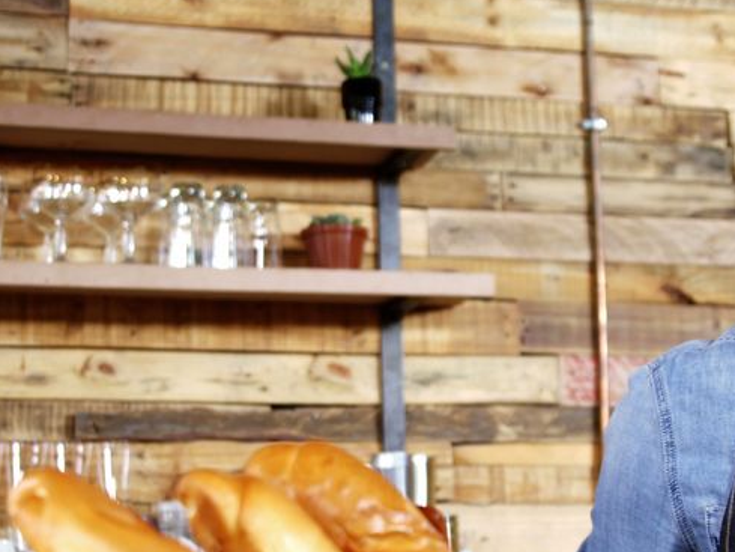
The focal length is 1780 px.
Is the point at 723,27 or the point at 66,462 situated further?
the point at 723,27

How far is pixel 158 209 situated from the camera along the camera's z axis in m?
3.25

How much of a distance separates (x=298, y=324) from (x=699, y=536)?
1953mm

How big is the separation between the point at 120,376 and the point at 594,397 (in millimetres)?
938

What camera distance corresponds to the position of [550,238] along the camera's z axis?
3548mm

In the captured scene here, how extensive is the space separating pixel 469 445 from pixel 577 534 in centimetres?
28

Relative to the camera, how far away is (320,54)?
3.51 metres

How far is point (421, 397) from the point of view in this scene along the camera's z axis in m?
3.46

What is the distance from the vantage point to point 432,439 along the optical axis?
345 centimetres

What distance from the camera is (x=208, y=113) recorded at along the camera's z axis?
3.39 metres

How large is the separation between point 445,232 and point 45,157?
777 millimetres

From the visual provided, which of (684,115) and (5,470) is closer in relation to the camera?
(5,470)

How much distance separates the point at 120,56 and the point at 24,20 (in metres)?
0.19

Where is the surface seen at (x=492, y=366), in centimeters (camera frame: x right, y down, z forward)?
(25, 18, 349)

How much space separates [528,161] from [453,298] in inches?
17.7

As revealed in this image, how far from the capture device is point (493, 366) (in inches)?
138

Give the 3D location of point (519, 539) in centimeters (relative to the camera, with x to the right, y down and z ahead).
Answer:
(30, 51, 345)

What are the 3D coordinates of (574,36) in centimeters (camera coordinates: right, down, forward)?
(42, -49, 364)

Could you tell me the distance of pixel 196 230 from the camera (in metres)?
3.24

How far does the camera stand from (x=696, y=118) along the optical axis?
12.1 ft
